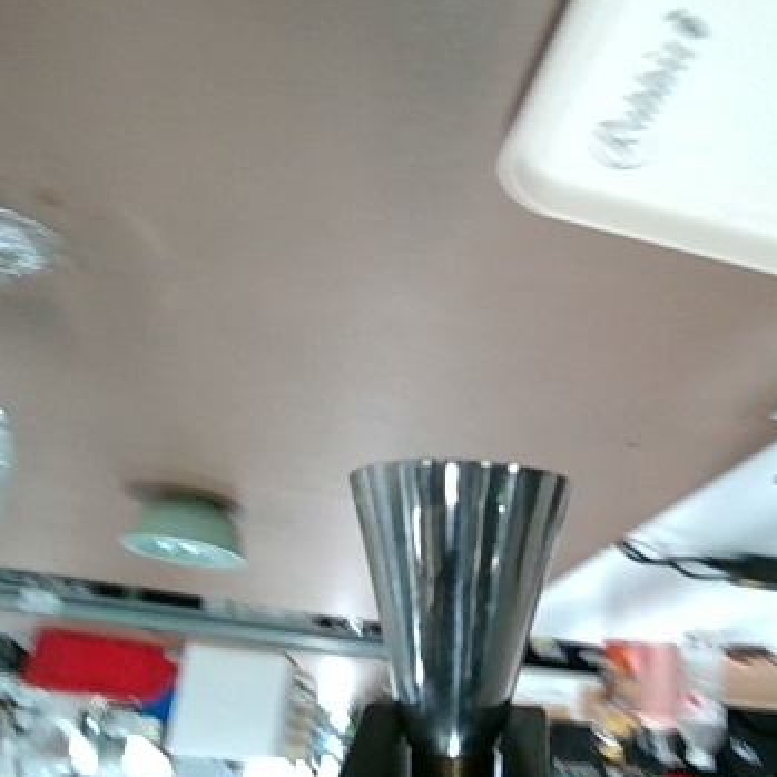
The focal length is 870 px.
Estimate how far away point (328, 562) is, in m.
1.225
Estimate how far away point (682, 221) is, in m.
0.419
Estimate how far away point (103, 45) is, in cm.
34.9
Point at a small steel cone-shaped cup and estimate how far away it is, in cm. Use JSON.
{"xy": [461, 530], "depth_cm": 14.4}
